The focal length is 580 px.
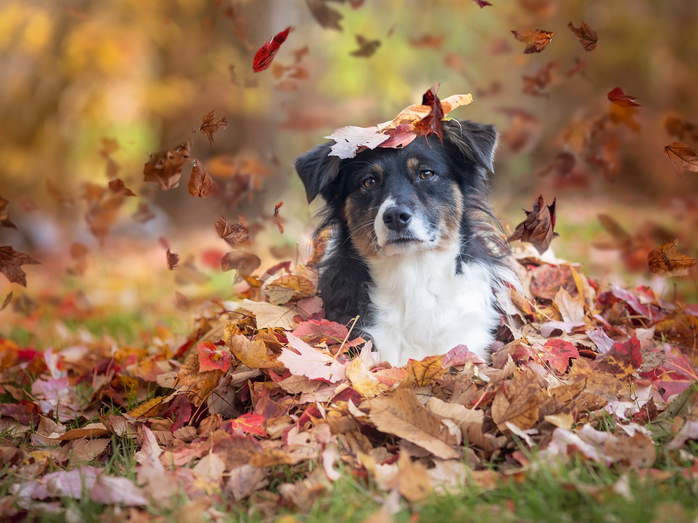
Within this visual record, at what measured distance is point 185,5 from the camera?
9261 mm

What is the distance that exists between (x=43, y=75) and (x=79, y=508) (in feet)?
33.2

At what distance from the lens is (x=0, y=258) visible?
278 centimetres

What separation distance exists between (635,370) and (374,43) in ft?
9.88

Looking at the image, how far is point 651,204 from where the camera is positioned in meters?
10.7

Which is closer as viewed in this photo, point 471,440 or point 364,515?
point 364,515

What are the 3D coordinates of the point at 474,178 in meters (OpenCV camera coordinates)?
(0.64, -0.42, 2.92)

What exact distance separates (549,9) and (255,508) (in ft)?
22.8

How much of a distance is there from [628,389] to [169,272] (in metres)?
6.27

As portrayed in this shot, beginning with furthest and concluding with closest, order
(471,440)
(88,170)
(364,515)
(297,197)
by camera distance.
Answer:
(88,170) → (297,197) → (471,440) → (364,515)

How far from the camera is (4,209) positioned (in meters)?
3.19

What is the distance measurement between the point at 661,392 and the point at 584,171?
6.47 metres

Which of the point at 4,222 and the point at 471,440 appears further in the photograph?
the point at 4,222

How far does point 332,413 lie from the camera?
2.09 m

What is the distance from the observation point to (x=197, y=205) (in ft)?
34.4

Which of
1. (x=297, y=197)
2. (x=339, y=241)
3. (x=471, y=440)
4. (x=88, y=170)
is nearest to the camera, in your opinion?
(x=471, y=440)

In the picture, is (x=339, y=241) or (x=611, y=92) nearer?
(x=611, y=92)

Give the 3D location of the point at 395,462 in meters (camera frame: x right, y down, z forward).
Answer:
(0.16, 0.67, 1.91)

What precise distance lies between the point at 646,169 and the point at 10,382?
11.4 m

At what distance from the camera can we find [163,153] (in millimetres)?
2511

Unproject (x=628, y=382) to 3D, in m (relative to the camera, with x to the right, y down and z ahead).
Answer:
(1.15, 0.50, 2.34)

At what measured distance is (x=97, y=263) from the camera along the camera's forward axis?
7889mm

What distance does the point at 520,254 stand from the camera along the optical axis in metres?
3.49
